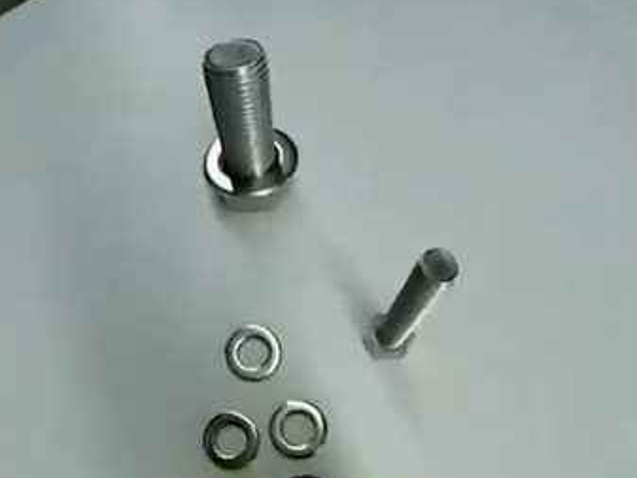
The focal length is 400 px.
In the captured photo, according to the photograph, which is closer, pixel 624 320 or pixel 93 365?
pixel 93 365

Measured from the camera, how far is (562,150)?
0.20 m

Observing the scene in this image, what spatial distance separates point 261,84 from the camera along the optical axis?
11.9 centimetres

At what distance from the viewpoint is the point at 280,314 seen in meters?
0.14

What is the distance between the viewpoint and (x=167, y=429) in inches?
4.77

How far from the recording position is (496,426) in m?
0.13

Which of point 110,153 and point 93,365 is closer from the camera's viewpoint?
point 93,365

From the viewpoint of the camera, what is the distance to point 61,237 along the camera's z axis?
158 millimetres

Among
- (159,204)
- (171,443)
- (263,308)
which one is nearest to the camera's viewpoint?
(171,443)

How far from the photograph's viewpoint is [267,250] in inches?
6.18

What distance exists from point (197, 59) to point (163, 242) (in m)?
0.13

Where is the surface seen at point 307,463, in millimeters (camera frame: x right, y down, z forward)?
(-3, 75, 118)

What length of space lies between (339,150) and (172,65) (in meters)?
0.12

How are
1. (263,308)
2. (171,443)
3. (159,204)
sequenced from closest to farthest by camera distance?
1. (171,443)
2. (263,308)
3. (159,204)

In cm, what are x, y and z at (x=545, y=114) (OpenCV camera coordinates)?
(14.1, -8.5, 21.5)

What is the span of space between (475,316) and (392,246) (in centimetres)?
4.3

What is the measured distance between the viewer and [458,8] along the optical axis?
27.6cm

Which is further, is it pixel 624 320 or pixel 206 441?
pixel 624 320

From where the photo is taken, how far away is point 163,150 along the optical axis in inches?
7.20

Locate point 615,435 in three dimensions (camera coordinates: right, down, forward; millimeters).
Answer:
(134, 76, 124)

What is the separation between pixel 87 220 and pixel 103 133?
0.190ft

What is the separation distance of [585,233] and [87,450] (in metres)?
0.24

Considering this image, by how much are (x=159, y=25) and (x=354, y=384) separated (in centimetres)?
27.1
